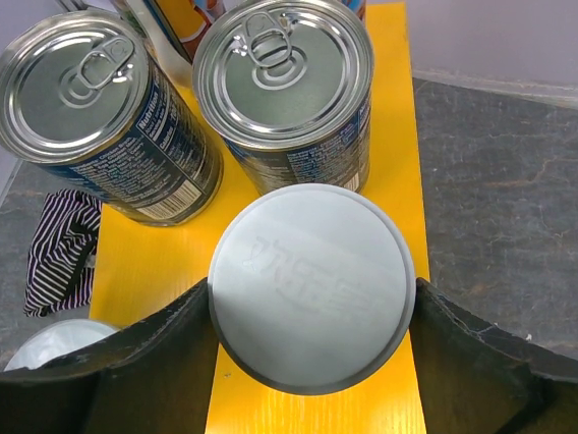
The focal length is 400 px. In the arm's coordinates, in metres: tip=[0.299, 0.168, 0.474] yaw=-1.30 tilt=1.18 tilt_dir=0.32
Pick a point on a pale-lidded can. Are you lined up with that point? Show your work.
Pale-lidded can: pixel (310, 301)
Spot straight below the gripper: (315, 290)
Offset right in the picture ≈ 0.002 m
Offset up in the picture ≈ -0.009 m
Picture right, in the arm's axes = (cos(yaw), sin(yaw)) = (cos(-1.30), sin(-1.30)) = (0.267, -0.964)
Picture up, in the arm's axes = (-sin(yaw), cos(yaw)) = (0.964, 0.267)
Move = offset right · picture right + offset up · picture up = 0.002 · (0.267, -0.964) + (-0.009) · (0.964, 0.267) = (-0.008, -0.004) m
New position = tip + move = (0.299, 0.168) + (-0.008, -0.004) = (0.291, 0.164) m
Distance to move = √((-0.008)² + (-0.004)²) = 0.009 m
Lined up (within 0.02 m)? 0.009 < 0.02, so yes
